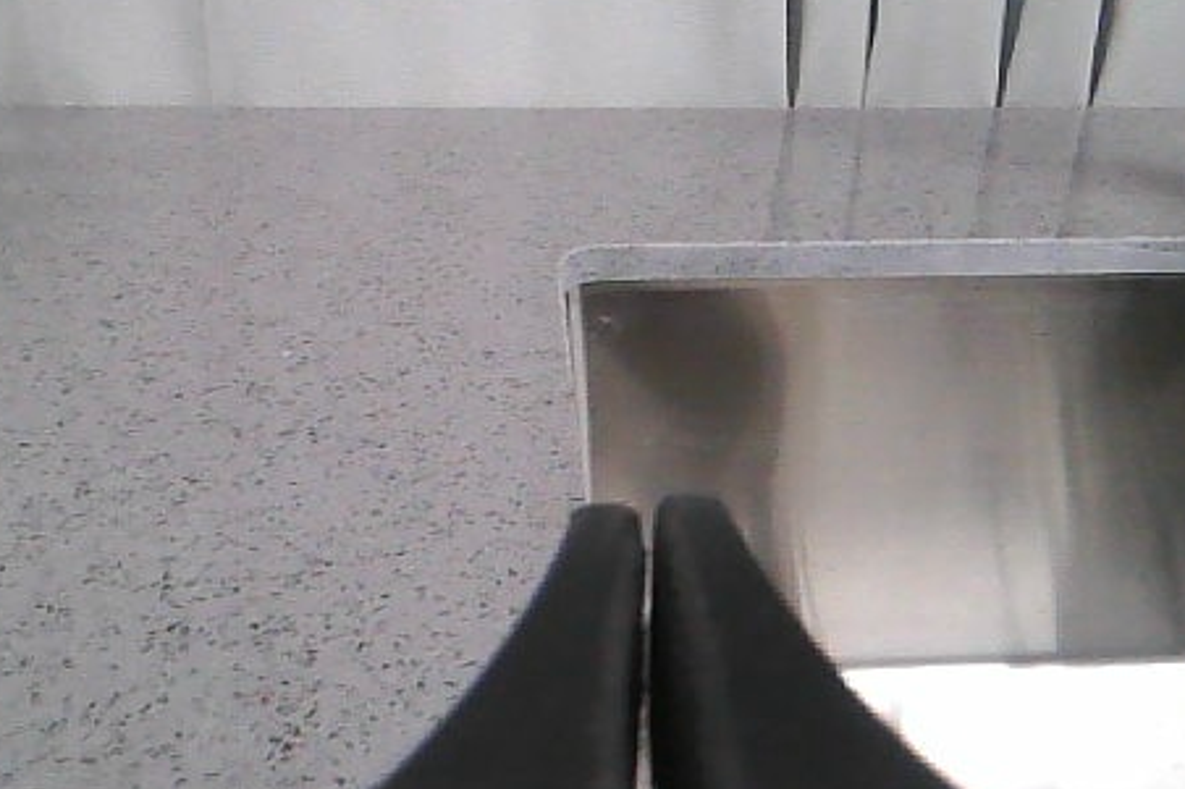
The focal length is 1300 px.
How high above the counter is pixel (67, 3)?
It's 49 millimeters up.
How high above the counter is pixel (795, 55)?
It's 26 millimeters up.
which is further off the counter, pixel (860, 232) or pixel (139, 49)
Pixel (139, 49) is higher.
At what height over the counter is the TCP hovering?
I'd estimate 109 millimeters.
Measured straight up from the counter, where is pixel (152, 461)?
It's 0 millimeters up.
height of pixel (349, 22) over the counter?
Its height is 42 millimeters.
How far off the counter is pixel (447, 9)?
It's 48 millimeters up.
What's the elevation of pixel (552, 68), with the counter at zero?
It's 19 millimeters up.
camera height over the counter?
It's 187 millimeters up.
